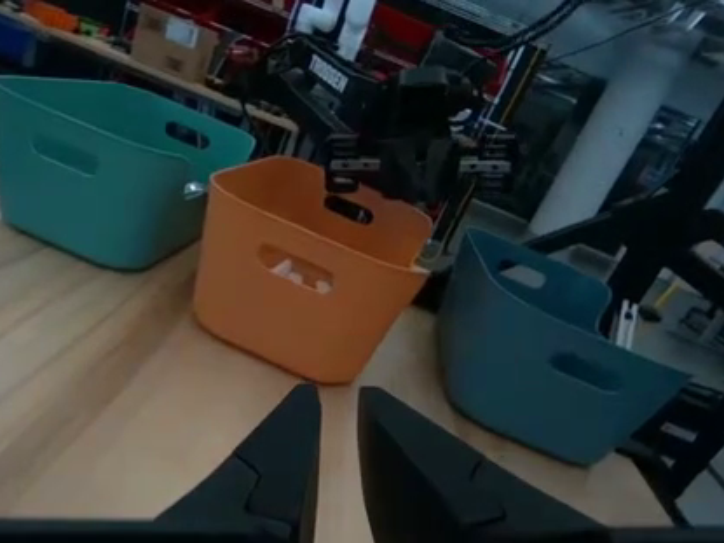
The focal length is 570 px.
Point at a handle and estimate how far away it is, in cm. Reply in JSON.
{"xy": [567, 364], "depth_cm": 46.1}
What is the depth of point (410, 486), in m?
0.07
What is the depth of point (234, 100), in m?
2.69
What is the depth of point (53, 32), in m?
2.63
